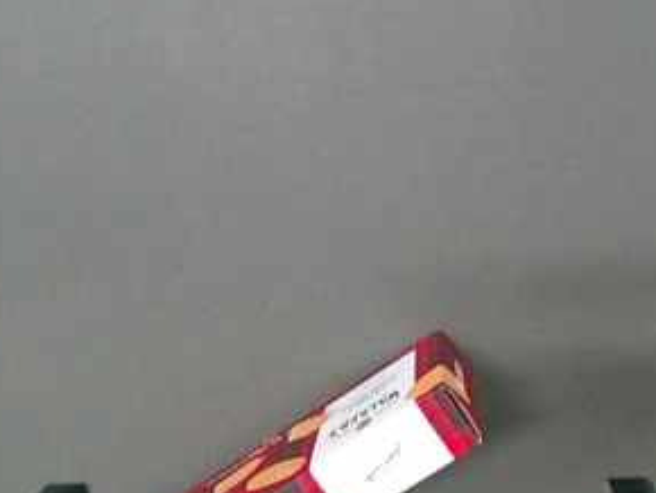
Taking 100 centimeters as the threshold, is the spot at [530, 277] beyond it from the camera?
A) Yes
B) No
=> B
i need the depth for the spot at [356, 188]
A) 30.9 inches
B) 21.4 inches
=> B
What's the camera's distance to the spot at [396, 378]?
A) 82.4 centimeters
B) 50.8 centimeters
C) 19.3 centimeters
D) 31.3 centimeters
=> B
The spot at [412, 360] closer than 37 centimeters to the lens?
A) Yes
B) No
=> B
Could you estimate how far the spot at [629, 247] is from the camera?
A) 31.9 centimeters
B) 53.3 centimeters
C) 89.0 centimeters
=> B
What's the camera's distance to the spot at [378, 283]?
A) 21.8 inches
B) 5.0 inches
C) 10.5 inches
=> A
